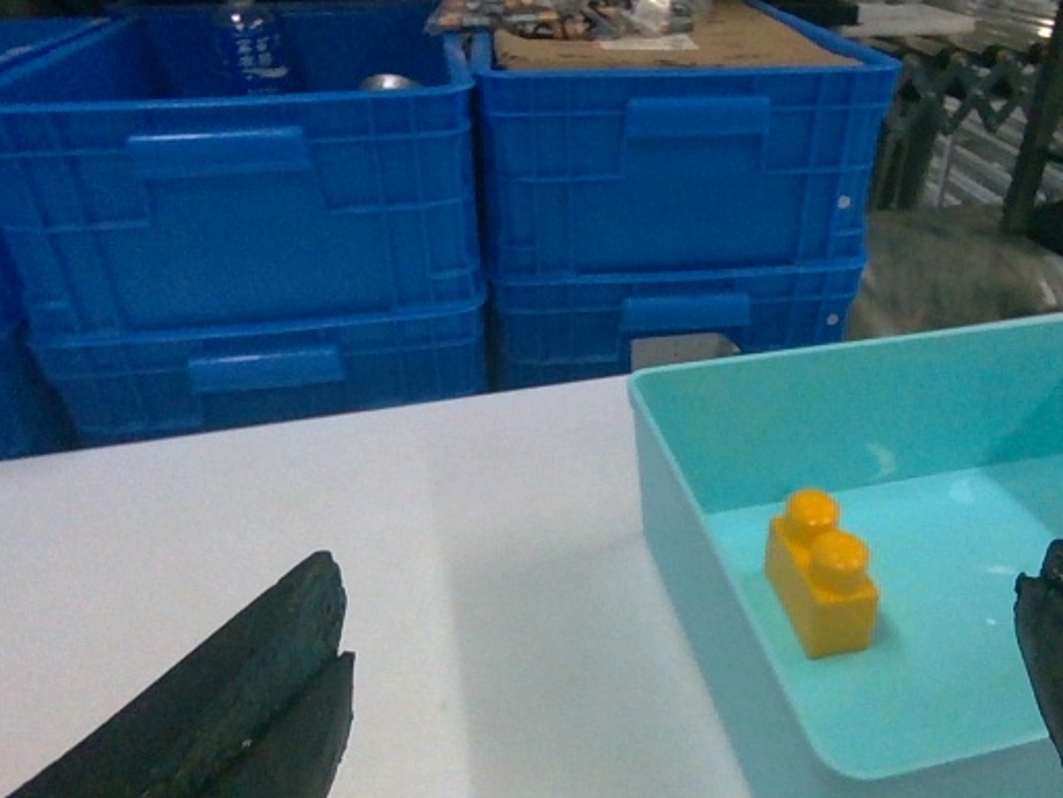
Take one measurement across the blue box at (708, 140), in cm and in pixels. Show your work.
Real size ≈ 30.7 cm
Edge pixels: (483, 157), (879, 128)
Apparent size = √((879 - 483)² + (157 - 128)²) = 397 px
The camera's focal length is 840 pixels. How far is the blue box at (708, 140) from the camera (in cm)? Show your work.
Distance from the camera = focal length · real size / apparent size = 840 · 30.7 / 397 = 65.0 cm
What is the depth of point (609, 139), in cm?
61.4
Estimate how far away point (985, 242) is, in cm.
158.0
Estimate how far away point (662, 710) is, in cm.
37.3
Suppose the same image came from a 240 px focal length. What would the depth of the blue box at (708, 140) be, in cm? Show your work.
Distance from the camera = focal length · real size / apparent size = 240 · 30.7 / 397 = 18.6 cm
